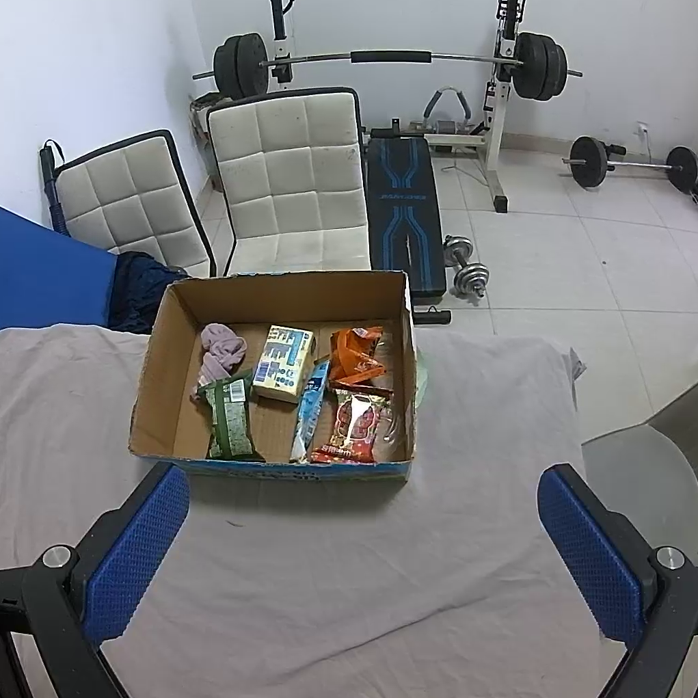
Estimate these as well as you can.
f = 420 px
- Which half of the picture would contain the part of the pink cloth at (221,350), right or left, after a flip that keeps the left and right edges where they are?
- Left.
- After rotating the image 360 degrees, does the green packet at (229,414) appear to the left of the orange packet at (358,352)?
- Yes.
